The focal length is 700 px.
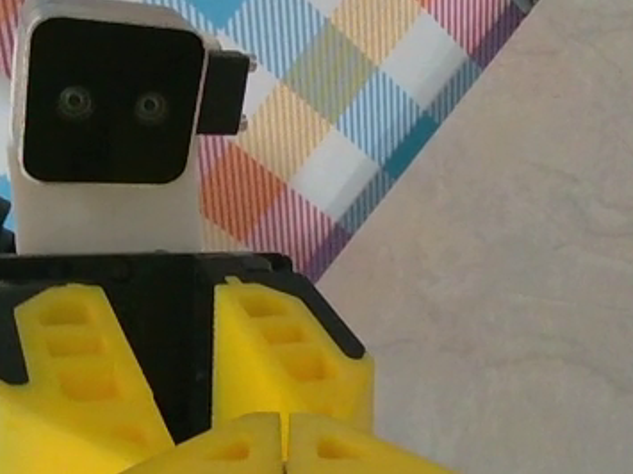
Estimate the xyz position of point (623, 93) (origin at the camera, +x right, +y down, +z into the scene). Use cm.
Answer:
(26.8, -12.6, 62.0)

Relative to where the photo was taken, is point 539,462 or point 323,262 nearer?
point 539,462

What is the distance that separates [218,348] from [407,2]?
73.1 centimetres

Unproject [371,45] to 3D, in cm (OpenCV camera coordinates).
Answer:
(6.5, -22.6, 81.7)

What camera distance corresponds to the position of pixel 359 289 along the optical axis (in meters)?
0.745

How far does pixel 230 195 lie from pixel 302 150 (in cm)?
10.0

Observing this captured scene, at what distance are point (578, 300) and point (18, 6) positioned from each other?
22.46 inches

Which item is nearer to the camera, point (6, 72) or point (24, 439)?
point (24, 439)

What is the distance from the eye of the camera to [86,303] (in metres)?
0.145

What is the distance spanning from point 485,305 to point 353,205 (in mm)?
309

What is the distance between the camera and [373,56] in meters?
0.822

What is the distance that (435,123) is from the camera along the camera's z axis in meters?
0.884

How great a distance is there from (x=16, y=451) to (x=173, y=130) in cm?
9.1

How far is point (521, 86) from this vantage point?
730mm

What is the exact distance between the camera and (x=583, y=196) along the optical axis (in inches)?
23.14

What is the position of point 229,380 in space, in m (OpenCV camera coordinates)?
(-0.020, 0.032, 0.157)

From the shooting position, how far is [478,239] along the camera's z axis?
65.3cm

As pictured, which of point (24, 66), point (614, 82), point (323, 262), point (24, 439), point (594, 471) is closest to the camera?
point (24, 439)

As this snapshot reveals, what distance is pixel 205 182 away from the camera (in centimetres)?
79.5

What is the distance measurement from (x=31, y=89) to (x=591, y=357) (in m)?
0.446

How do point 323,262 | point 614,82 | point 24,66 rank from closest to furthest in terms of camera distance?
1. point 24,66
2. point 614,82
3. point 323,262

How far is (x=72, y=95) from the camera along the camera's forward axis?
163 mm

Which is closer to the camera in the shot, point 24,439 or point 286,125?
point 24,439
